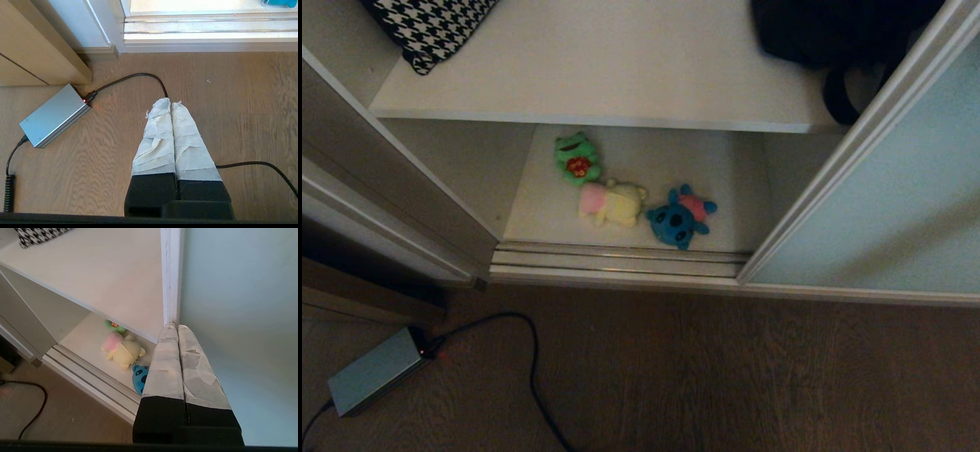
> Measured from the camera, is the point at (63, 430) farther than the point at (134, 241)?
yes
> Measured from the camera, is the point at (72, 389) farther than the point at (47, 278)?
yes
> How far away does the point at (111, 334) sit from the point where this was shot? Tell me briefly.
The point at (111, 334) sits about 89.4 centimetres away.
> From where this photo was taken, how far away is the point at (54, 407)? Tell me briefly.
88.8 centimetres or so.
> What's the depth of the point at (134, 406) in this frame? Tell me briefly.
78.9 centimetres, roughly.
> Taking depth into account, what's the distance between the point at (54, 407) and the point at (72, 389)? Tell me briefly.
I get 10.0 centimetres.
